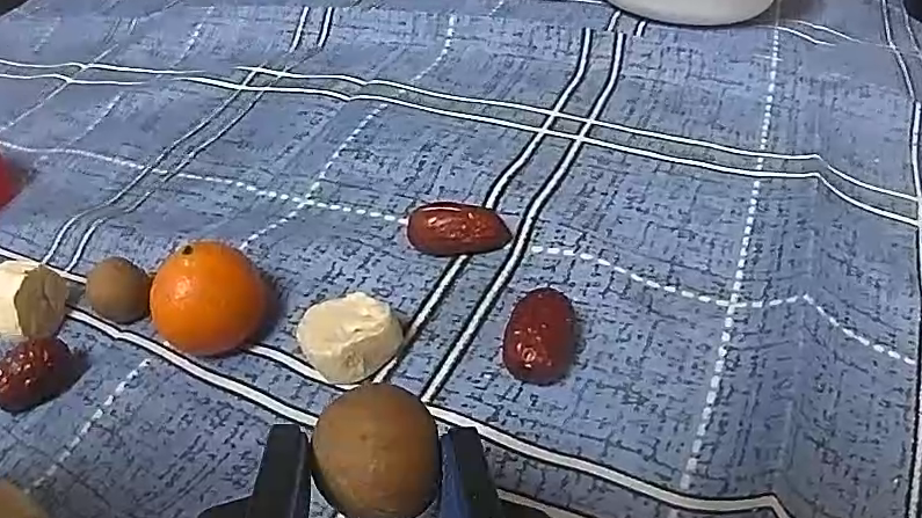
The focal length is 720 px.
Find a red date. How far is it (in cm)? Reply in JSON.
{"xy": [445, 228], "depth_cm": 22.8}
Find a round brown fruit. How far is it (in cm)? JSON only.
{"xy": [117, 291], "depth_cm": 22.4}
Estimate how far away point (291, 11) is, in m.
0.39
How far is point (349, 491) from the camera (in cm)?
11.2
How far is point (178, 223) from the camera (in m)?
0.27
